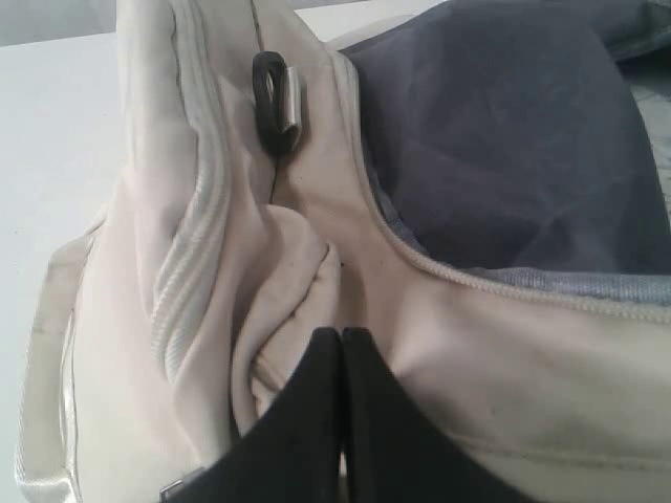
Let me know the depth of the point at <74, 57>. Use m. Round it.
Approximately 0.61 metres
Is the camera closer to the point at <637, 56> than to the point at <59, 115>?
Yep
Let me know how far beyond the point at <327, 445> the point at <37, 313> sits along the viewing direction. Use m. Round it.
Approximately 0.20 metres
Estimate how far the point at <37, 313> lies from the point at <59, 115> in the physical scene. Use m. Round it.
Approximately 0.28 metres
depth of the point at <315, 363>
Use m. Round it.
Approximately 0.10 metres
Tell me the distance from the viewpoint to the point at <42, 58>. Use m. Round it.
Approximately 0.61 metres
